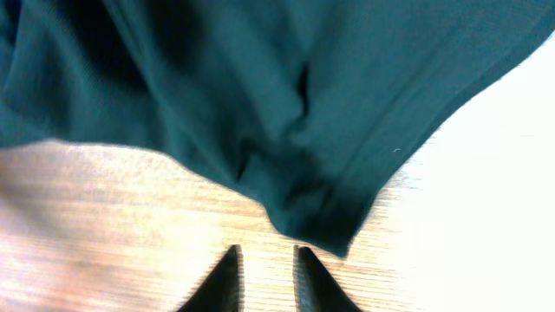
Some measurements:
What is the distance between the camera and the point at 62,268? 28 cm
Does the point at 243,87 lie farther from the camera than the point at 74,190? No
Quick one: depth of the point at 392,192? 15 cm
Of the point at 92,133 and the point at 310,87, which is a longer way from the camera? The point at 92,133
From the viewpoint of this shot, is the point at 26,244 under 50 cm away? Yes
